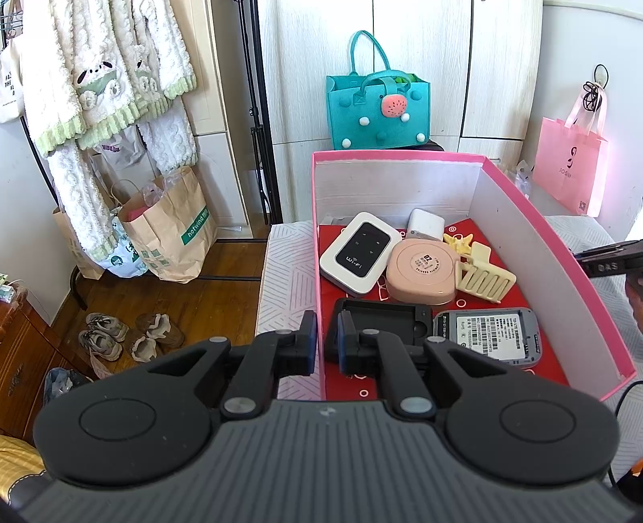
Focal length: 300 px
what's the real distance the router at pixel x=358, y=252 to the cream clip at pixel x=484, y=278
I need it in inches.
5.1
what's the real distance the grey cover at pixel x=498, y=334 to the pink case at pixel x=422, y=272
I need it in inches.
3.7
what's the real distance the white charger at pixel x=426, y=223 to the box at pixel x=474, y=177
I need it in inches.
3.3
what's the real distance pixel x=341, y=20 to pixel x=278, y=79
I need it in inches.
10.8
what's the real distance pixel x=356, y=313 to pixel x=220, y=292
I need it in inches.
38.9
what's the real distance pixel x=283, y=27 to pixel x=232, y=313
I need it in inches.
38.9
